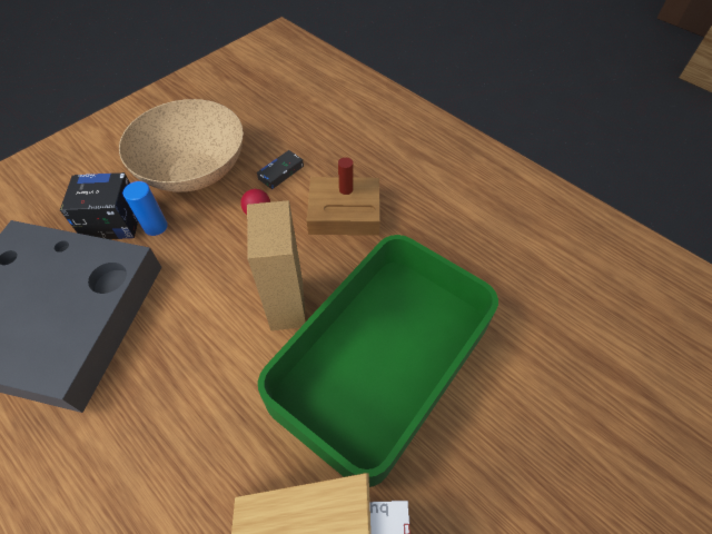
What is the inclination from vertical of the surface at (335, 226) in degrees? 1 deg
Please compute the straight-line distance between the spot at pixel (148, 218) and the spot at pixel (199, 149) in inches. 6.4in
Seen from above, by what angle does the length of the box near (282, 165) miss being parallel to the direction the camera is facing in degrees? 42 deg
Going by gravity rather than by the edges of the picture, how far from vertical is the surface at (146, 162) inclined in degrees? 43 deg
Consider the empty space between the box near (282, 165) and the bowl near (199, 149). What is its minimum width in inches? 1.3in
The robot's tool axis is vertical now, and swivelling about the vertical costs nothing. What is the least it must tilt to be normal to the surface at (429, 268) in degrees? 90 deg
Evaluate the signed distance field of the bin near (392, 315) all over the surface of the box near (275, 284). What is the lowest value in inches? 0.6in
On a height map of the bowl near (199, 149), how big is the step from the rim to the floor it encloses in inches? 2.4in
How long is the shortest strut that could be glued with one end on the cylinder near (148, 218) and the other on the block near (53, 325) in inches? 1.7in
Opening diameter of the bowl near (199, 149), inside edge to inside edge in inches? 6.4in
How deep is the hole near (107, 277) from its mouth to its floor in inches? 0.7in
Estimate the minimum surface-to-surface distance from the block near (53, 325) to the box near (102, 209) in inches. 0.6in
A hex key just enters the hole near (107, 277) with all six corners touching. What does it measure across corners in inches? 1.7in
